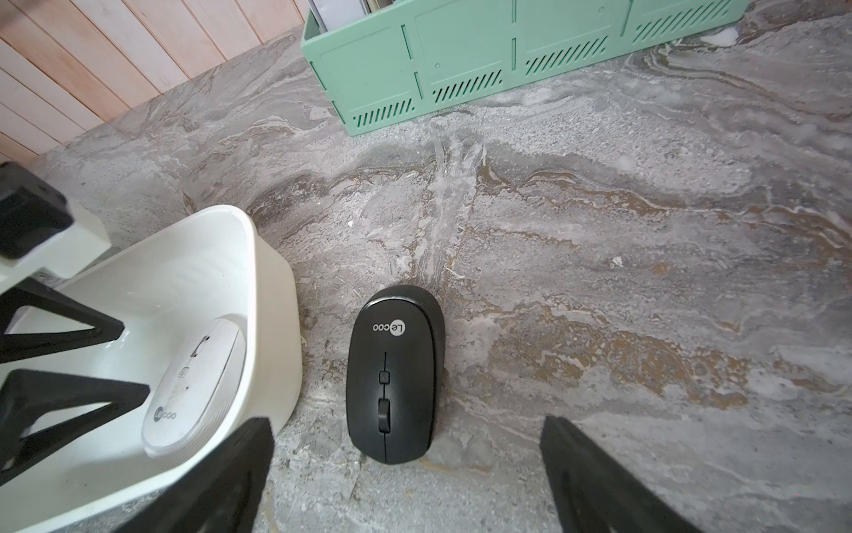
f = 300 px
Q: If I'm looking through this camera, how far away is the oval black mouse?
A: 17.4 cm
Q: Looking at the image, is the oval black mouse situated on the gripper's left or right?
A: left
